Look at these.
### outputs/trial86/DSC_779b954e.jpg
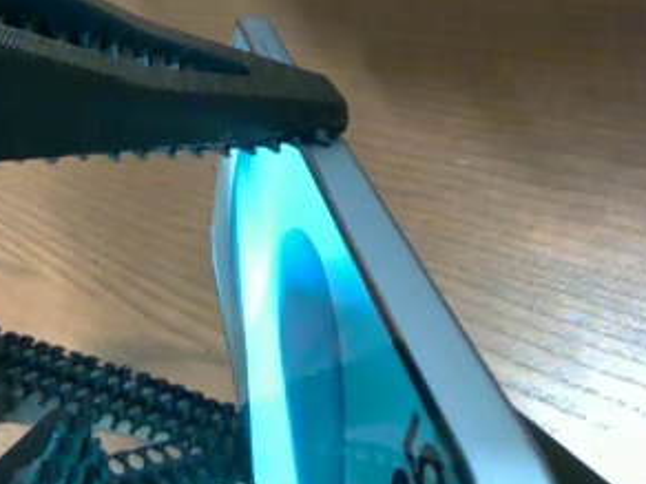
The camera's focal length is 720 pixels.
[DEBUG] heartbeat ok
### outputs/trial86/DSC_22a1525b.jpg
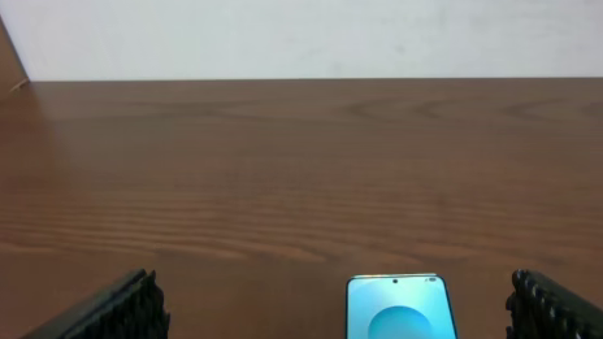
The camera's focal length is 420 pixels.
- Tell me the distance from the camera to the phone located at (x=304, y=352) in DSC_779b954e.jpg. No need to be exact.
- 11 centimetres.
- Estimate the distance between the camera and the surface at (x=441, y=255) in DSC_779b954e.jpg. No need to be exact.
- 25 centimetres.
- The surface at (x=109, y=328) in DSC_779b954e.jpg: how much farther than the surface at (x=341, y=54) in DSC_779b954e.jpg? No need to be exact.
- 8 centimetres.
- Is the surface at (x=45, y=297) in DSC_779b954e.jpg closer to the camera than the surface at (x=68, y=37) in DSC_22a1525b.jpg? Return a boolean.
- True
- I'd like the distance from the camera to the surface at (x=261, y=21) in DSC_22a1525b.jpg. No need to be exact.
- 58 centimetres.
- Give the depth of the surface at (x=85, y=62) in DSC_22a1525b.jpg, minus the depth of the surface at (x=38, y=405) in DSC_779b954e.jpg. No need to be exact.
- 52 centimetres.
